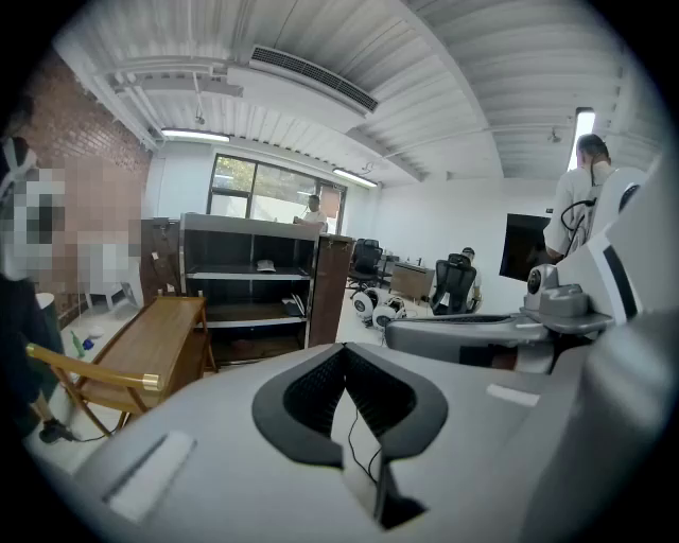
Out of the point at (283, 154) and the point at (305, 175), closest to the camera is the point at (283, 154).
The distance between the camera and the point at (372, 250) comes out to 316 cm.
Relative to the camera, the point at (251, 311) sits at a depth of 101 cm.
Judging by eye, the point at (256, 138) is 258 cm from the camera.
The range from the camera to the point at (424, 256) is 341 cm.
Looking through the camera, the point at (301, 199) is about 398 cm away.
